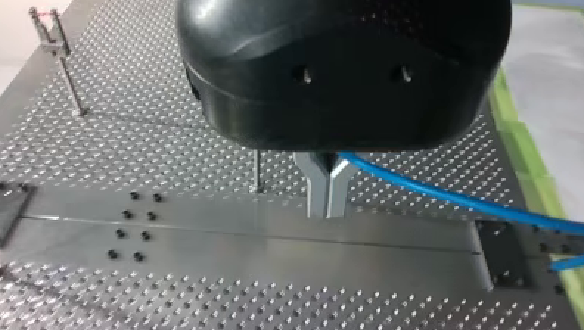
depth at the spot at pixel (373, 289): 51.7 cm.
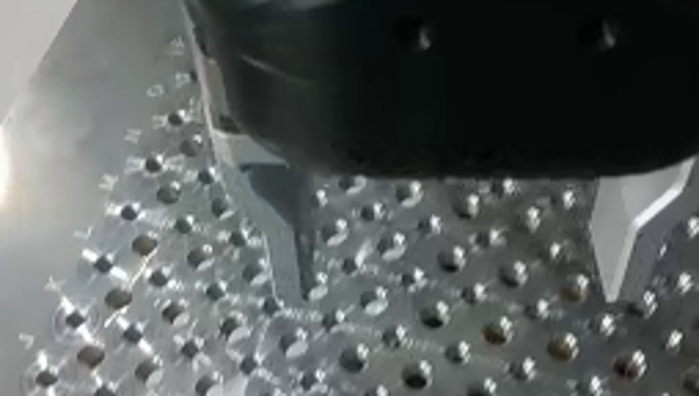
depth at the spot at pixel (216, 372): 26.1 cm.
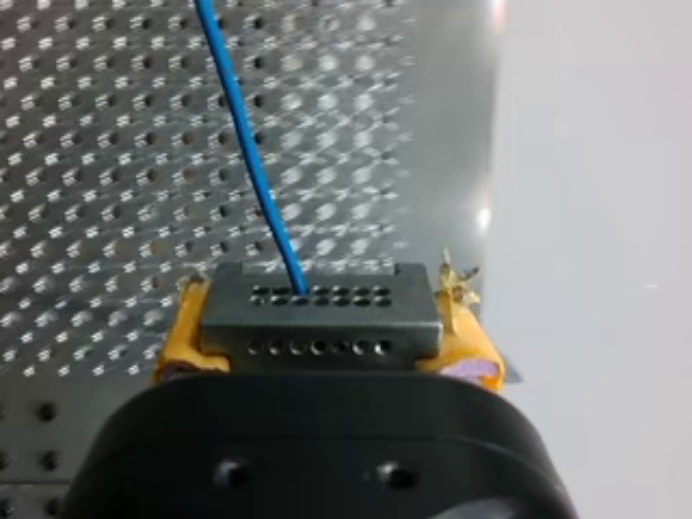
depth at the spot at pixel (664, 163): 40.3 cm.
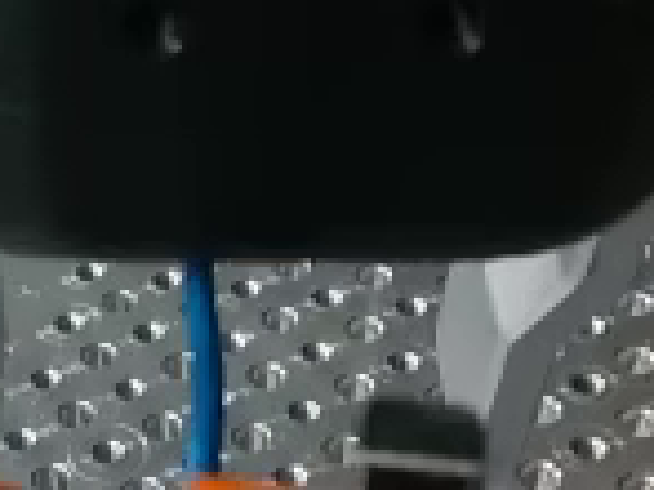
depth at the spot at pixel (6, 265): 33.5 cm.
